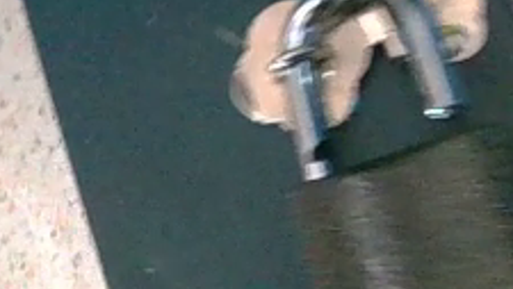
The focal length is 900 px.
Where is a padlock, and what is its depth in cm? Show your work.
Pixel: (418, 237)
Endpoints: (298, 191), (508, 147)
Size in the image = sqrt((508 - 298)^2 + (191 - 147)^2) = 215 px
Actual size: about 3.0 cm
Distance = focal length * actual size / size in the image = 900 * 3.0 / 215 = 12.6 cm
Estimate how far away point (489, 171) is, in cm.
11.7
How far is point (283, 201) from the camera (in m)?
0.134
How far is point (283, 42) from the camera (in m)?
0.139
